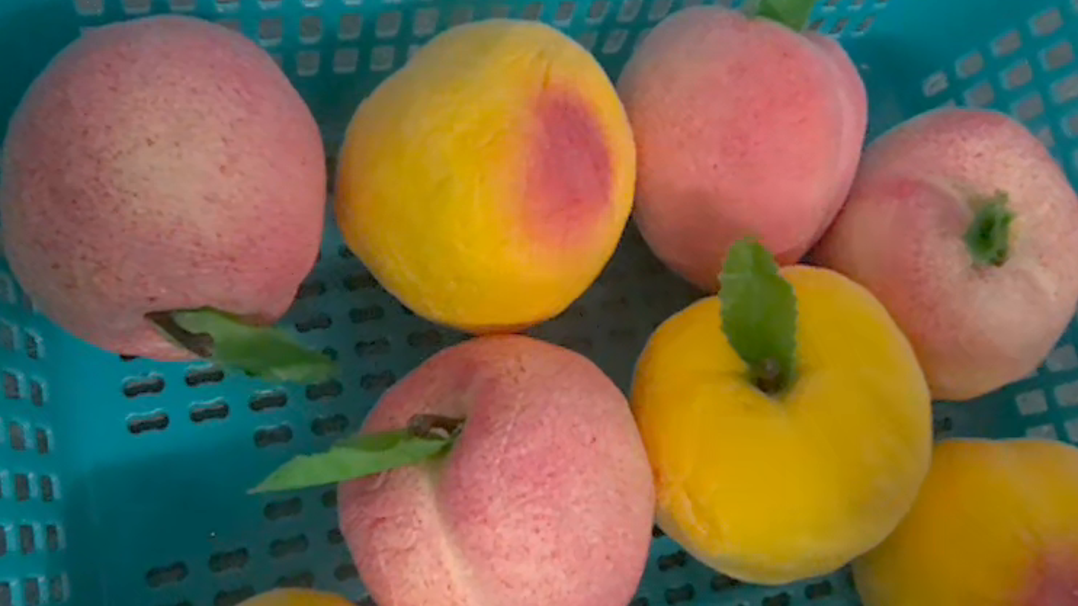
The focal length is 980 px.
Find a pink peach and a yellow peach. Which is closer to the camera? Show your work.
Pink peach: at (169, 157), depth ≈ 19.7 cm
Yellow peach: at (488, 157), depth ≈ 22.0 cm
Comparison: 19.7 < 22.0
Closer: pink peach
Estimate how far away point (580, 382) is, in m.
0.224
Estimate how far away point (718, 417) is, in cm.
23.6
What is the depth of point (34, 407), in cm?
22.5
